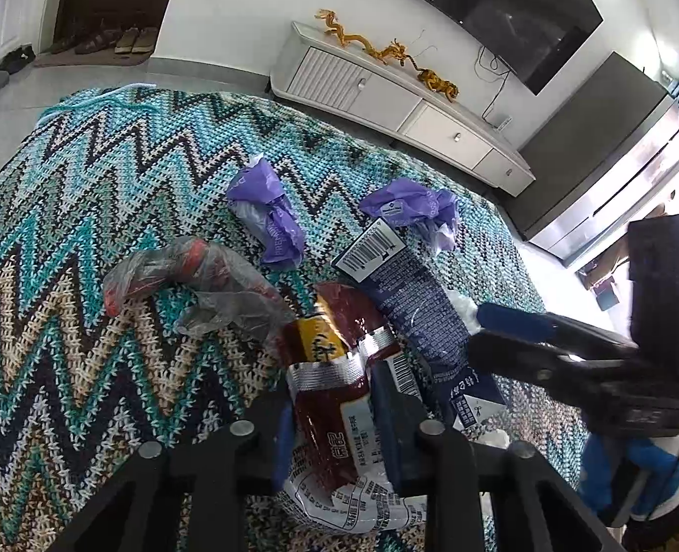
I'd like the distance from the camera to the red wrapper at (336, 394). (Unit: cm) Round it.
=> 10 centimeters
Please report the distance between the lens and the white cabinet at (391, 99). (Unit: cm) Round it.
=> 119 centimeters
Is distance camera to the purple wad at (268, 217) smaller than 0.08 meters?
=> no
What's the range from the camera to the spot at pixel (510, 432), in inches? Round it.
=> 8 inches
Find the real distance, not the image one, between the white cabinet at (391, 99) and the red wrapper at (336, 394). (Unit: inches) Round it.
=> 55 inches
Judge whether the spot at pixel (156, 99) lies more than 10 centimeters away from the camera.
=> yes
